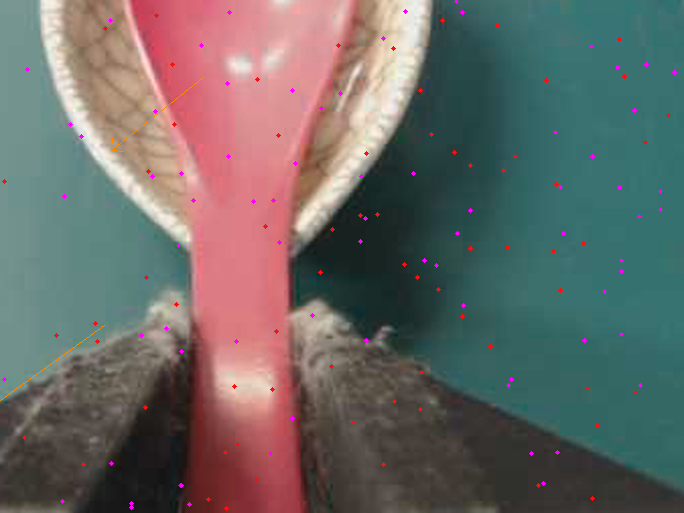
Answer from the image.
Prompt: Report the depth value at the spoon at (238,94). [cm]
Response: About 19.2cm.

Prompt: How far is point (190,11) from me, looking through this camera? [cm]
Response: About 19.9cm.

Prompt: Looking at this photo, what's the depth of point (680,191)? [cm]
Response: About 22.7cm.

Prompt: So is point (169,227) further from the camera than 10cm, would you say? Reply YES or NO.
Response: YES.

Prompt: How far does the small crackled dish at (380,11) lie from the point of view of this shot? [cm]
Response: About 21.7cm.

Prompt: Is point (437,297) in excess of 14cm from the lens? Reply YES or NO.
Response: YES.

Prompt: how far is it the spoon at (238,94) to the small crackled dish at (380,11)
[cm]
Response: About 3.6cm.

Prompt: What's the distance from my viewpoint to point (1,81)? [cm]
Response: About 23.9cm.

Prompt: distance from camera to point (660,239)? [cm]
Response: About 22.1cm.

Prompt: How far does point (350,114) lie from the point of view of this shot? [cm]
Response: About 20.8cm.

